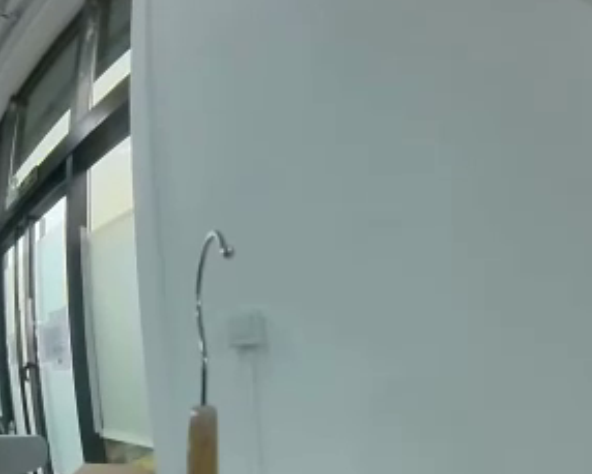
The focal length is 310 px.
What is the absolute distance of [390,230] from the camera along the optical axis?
682 mm

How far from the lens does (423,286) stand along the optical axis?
0.625 m

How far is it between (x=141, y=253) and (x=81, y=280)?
1.019m

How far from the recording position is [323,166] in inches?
30.76

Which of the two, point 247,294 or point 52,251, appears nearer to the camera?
point 247,294

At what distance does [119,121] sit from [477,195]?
185.2 cm

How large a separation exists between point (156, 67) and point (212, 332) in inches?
42.41

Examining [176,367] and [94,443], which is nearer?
[176,367]

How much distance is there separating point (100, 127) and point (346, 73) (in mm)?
1590

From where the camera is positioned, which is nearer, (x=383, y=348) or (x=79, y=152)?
(x=383, y=348)

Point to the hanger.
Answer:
[199,464]

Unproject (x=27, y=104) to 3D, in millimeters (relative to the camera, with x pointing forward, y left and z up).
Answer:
(2909, 2888, 1824)

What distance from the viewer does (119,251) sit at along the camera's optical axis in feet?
5.019

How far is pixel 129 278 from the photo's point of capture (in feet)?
4.736

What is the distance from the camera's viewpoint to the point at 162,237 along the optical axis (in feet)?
3.098

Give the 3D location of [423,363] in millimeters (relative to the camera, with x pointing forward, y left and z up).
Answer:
(581, -258, -227)

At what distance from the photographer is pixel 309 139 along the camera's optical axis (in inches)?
32.07

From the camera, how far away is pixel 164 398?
773 millimetres
